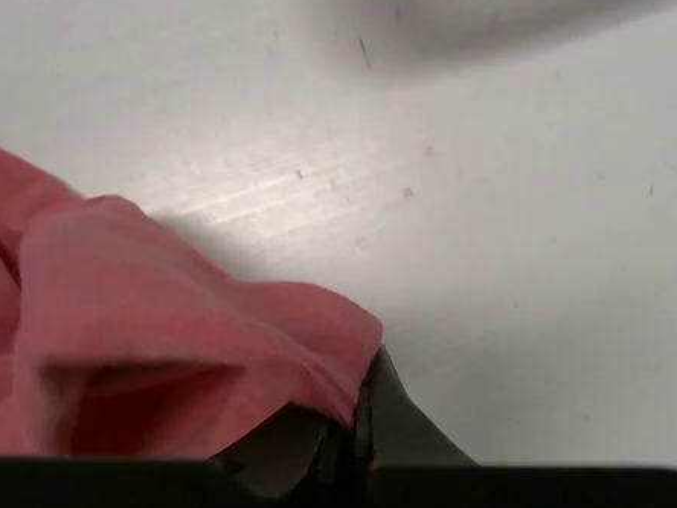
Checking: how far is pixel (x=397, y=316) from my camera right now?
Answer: ~11.1 inches.
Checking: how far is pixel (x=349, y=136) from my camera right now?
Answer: ~11.3 inches.
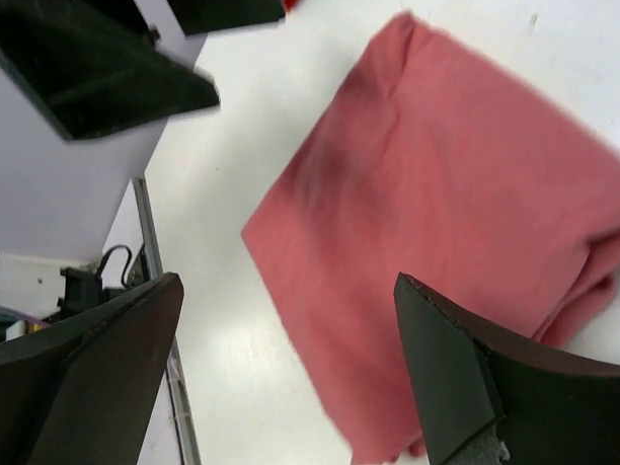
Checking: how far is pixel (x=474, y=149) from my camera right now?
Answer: ~9.4 inches.
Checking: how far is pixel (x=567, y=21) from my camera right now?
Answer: ~9.3 inches.
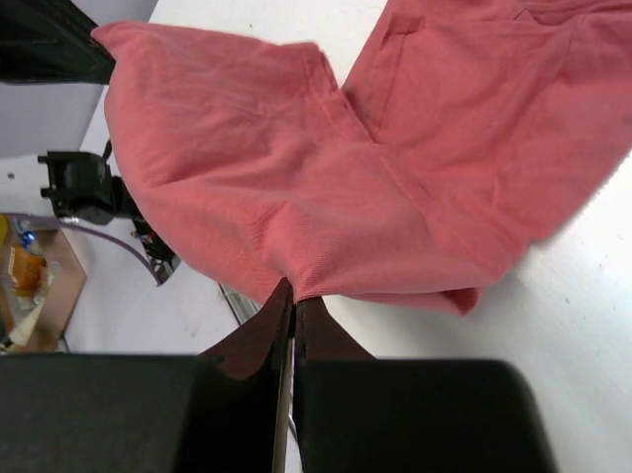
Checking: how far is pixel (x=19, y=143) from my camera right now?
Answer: ~28.7 inches.
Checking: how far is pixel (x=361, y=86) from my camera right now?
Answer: ~14.4 inches.
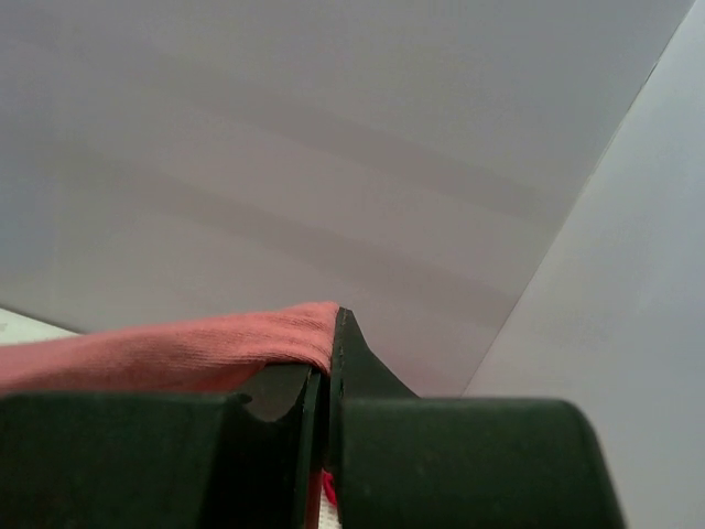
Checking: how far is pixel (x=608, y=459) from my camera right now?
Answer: ~17.5 inches.
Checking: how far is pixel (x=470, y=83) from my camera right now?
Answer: ~24.0 inches.
